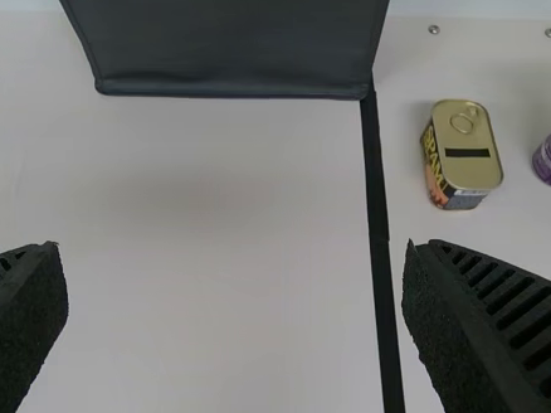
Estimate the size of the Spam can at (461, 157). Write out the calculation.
Actual span ≈ 10.9 cm
Edges: (454, 100), (468, 208)
Span in pixels = √((468 - 454)² + (208 - 100)²) = 109 px
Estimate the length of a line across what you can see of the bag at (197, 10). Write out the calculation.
Actual span ≈ 29.3 cm
Edges: (66, 10), (385, 10)
Span in pixels = 385 - 66 = 319 px
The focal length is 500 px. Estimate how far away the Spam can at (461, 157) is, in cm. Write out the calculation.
Depth = focal length · actual span / span in pixels = 500 · 10.9 / 109 = 50.0 cm
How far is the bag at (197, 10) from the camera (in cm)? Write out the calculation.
Depth = focal length · actual span / span in pixels = 500 · 29.3 / 319 = 45.9 cm
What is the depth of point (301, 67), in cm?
51.3
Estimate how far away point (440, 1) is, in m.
0.587
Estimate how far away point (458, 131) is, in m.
0.475
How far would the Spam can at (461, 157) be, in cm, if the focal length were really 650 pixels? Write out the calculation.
Depth = focal length · actual span / span in pixels = 650 · 10.9 / 109 = 65.0 cm
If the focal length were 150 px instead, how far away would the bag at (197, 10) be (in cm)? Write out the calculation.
Depth = focal length · actual span / span in pixels = 150 · 29.3 / 319 = 13.8 cm
